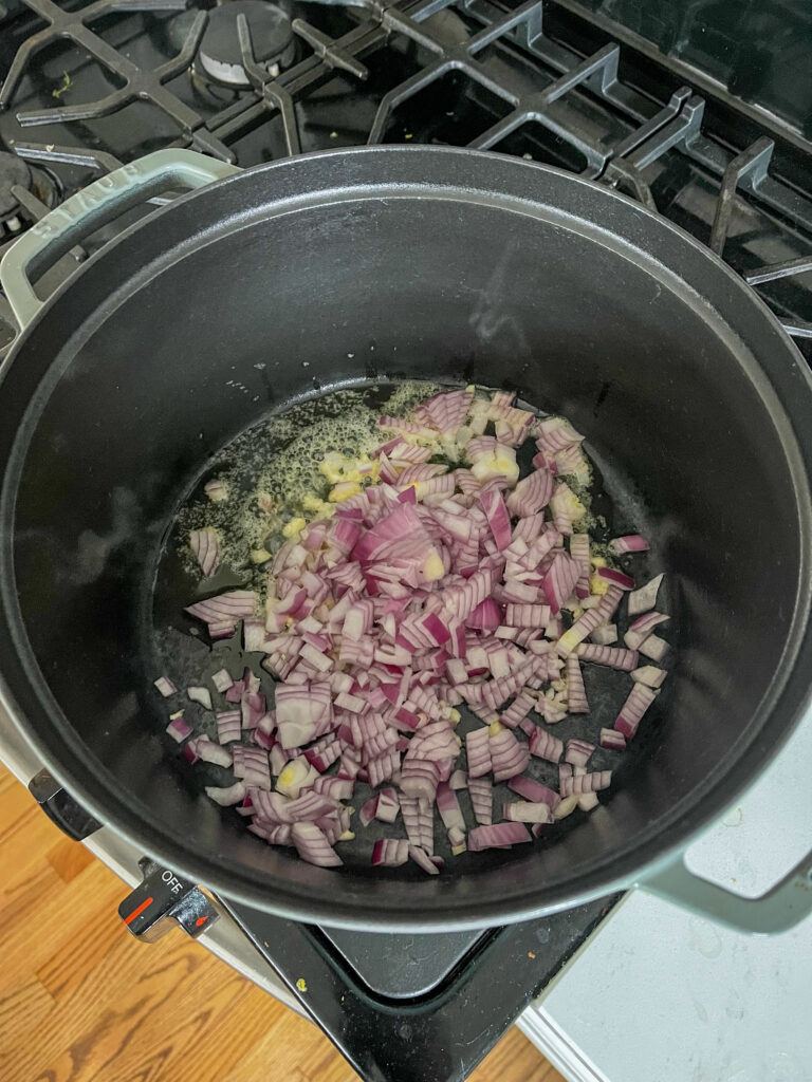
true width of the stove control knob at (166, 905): 4.0 cm
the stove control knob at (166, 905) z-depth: 52.0 cm
